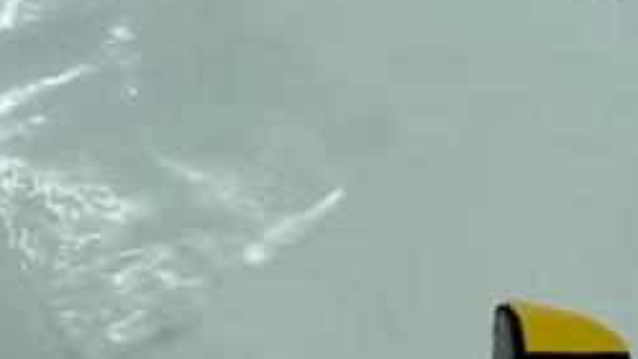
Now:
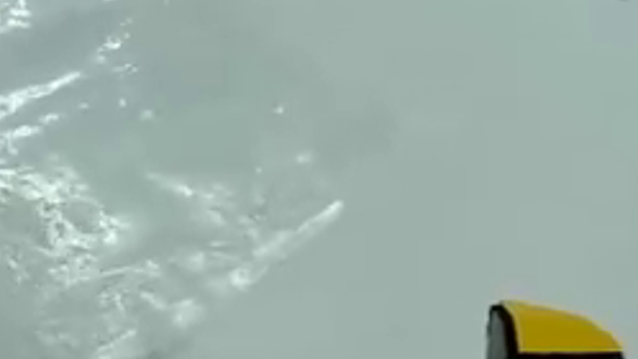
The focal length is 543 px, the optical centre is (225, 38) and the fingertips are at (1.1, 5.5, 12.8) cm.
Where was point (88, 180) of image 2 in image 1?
[99, 167]
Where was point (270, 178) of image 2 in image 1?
[276, 163]
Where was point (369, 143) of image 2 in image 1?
[369, 143]
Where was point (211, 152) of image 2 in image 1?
[218, 140]
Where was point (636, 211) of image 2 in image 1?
[631, 203]
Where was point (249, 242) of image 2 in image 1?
[257, 225]
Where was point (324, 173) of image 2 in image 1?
[329, 159]
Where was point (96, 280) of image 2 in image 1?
[109, 261]
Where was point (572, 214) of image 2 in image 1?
[568, 205]
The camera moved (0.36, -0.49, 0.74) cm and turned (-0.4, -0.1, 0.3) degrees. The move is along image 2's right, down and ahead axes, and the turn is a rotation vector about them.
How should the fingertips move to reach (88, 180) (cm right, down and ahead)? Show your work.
Match in image 1: (99, 167)
Lens distortion: too large to triangulate
Estimated depth ≈ 20.4 cm
Right of the camera ≈ -5.4 cm
Down from the camera ≈ 5.6 cm
From the fingertips = (right, down, depth) - fingertips = (-5.4, 5.6, 20.4) - (1.1, 5.5, 12.8) = (-6.5, 0.1, 7.6) cm
Between the fingers? no
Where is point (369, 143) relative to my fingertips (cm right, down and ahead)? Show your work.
Match in image 1: (369, 143)
Lens distortion: small
With the camera's turn undone = (369, 143) rotated by (0.4, 0.1, -0.3) degrees = (370, 138)
Shift in y = 138 - 143 = -5 px, too small to triangulate
Estimated depth ≈ 22.9 cm
Right of the camera ≈ 6.3 cm
Down from the camera ≈ 4.6 cm
From the fingertips = (right, down, depth) - fingertips = (6.3, 4.6, 22.9) - (1.1, 5.5, 12.8) = (5.2, -0.9, 10.1) cm
Between the fingers? no
